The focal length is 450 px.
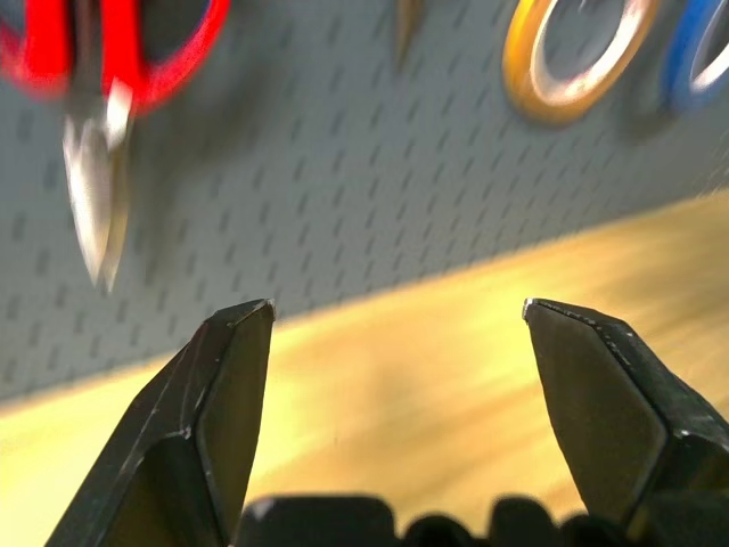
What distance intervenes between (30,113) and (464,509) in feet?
0.924

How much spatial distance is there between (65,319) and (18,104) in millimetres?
132

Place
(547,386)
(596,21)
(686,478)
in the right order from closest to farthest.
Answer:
(686,478)
(547,386)
(596,21)

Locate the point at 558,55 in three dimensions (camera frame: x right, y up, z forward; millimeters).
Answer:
(120, 137, 274)

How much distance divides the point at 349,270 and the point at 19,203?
0.194 m

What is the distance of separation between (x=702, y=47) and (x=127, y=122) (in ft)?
1.079

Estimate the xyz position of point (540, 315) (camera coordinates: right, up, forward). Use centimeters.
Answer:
(4.1, -0.9, 10.5)

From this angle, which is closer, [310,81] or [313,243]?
[310,81]

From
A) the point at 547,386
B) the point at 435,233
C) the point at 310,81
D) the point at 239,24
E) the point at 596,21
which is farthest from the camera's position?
the point at 435,233

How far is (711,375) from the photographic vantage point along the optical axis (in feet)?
1.002

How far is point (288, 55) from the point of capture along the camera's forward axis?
210 mm

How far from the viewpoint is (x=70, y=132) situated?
0.166 meters

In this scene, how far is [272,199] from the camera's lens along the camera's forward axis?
0.855 ft

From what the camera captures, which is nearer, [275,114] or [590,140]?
[275,114]

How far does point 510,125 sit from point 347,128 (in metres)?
0.117

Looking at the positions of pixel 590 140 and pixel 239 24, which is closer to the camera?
pixel 239 24

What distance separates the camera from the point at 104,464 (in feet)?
0.197

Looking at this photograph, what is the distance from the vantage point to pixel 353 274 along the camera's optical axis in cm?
33.0

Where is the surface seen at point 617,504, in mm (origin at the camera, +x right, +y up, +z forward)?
(41, -36, 71)

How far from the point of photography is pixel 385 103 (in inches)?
9.77

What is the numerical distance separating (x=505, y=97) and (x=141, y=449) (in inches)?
11.11

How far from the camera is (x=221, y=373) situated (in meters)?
0.072

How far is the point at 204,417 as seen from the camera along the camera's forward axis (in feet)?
0.214
